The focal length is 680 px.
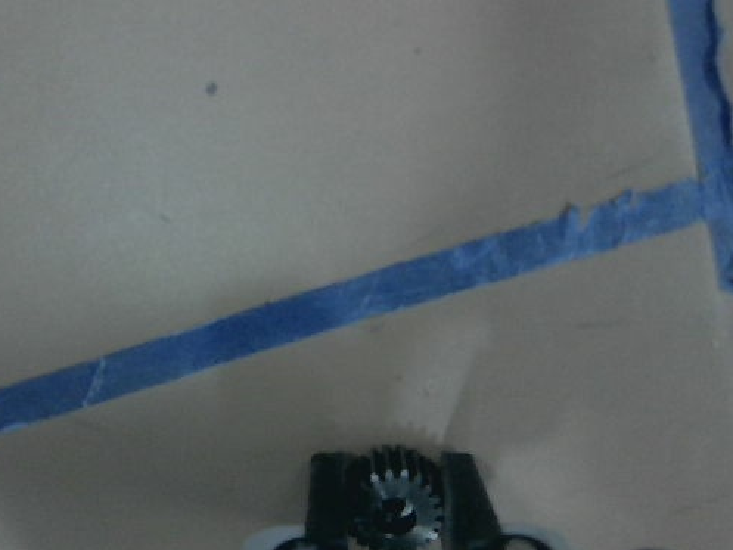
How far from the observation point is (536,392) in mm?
154

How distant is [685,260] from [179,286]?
107mm

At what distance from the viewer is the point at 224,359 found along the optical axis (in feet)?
0.490

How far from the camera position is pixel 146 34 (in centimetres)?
13.0

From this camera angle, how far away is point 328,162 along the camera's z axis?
13.8 centimetres

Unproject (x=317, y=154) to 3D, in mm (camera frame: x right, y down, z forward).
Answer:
(-10, -25, 138)

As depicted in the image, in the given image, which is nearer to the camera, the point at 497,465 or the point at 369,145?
the point at 369,145

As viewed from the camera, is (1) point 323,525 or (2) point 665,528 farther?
(2) point 665,528

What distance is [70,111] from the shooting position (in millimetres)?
133

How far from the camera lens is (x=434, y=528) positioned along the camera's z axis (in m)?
0.126

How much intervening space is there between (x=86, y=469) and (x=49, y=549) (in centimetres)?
2.4

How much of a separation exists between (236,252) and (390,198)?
0.034m

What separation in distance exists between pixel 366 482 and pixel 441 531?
0.025 metres

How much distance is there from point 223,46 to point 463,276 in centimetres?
6.8

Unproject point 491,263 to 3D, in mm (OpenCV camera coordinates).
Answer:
(26, -3, 145)

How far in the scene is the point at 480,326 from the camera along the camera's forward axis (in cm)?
14.9

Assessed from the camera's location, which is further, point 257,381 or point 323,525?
point 257,381

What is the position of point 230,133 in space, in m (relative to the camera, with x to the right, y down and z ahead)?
(-0.027, -0.029, 0.136)

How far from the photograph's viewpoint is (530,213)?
143 millimetres

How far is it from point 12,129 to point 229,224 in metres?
0.047

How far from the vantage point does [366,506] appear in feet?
0.438
